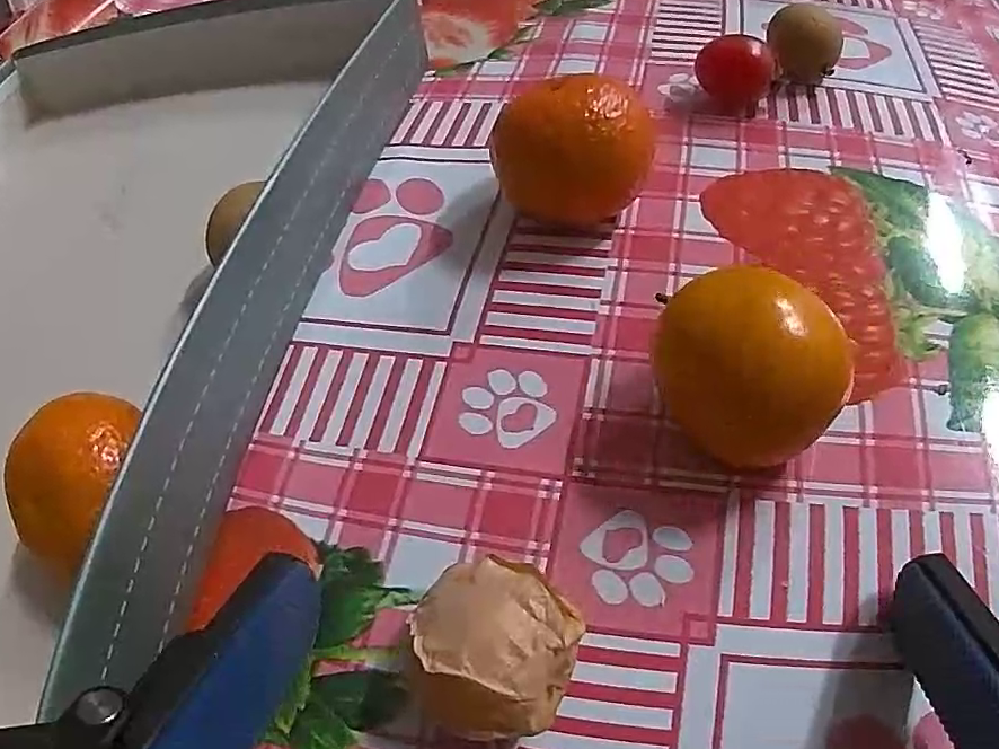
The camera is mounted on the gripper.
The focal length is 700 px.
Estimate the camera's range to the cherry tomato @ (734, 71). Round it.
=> 19 cm
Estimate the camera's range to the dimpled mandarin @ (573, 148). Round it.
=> 15 cm
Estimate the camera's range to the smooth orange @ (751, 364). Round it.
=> 11 cm
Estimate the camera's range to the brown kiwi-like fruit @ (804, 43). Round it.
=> 19 cm
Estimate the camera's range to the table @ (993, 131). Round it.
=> 19 cm
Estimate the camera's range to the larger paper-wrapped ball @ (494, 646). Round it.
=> 9 cm
